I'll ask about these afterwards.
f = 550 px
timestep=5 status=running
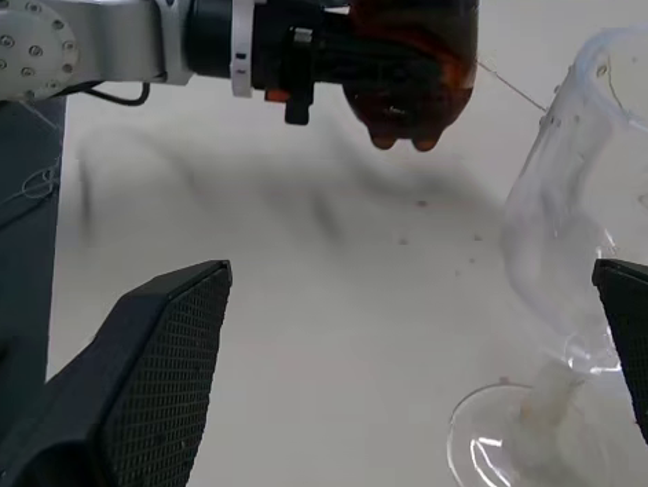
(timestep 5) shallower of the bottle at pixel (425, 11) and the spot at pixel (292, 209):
the bottle at pixel (425, 11)
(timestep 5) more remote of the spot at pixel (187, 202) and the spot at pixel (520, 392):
the spot at pixel (187, 202)
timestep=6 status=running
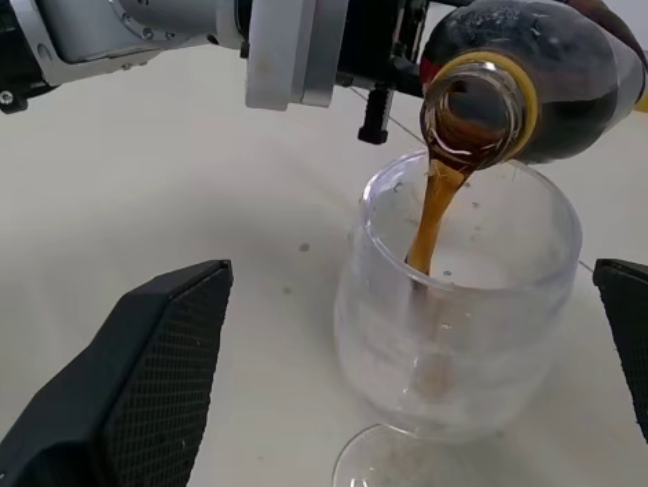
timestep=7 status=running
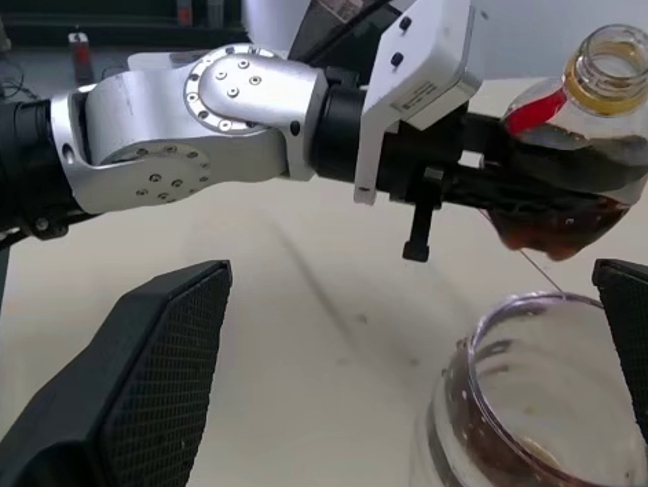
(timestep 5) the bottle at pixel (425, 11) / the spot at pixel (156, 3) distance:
134 millimetres
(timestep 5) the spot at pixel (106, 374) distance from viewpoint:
64 millimetres
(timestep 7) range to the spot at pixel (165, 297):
78 millimetres
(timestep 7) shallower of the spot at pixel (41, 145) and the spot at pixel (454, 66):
the spot at pixel (454, 66)
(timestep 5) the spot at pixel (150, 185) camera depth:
358 millimetres
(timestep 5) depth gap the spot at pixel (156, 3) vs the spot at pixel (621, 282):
175 millimetres
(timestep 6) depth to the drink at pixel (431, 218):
160 millimetres
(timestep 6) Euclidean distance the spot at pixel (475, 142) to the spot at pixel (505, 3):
40 millimetres
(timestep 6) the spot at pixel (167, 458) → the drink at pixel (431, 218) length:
108 millimetres
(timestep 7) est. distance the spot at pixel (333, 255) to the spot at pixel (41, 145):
222 millimetres
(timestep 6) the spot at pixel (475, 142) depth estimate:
138 millimetres
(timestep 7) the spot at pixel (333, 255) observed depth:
416 millimetres
